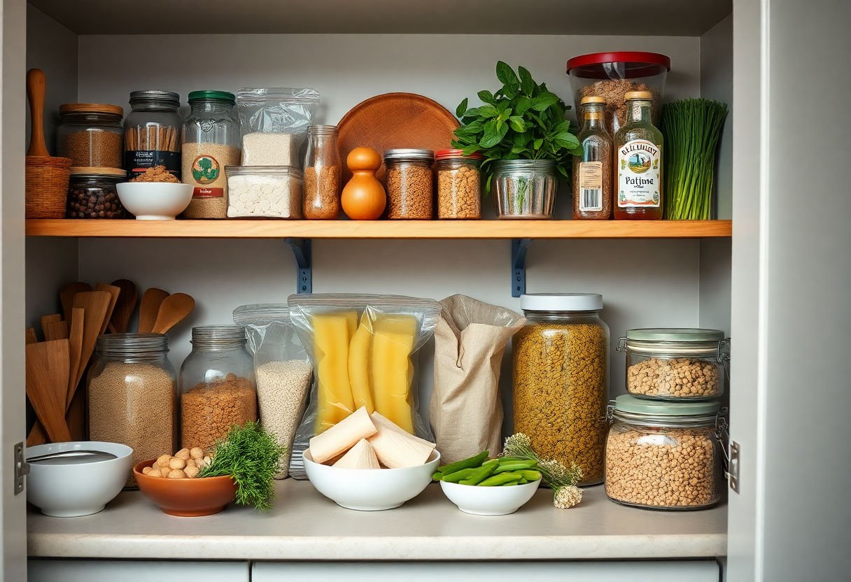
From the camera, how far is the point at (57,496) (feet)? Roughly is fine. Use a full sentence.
By my estimate, the point at (57,496) is 5 feet from the camera.

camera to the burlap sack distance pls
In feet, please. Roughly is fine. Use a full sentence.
The depth of the burlap sack is 5 feet.

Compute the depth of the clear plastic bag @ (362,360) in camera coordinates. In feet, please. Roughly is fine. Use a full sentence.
By my estimate, the clear plastic bag @ (362,360) is 5 feet from the camera.

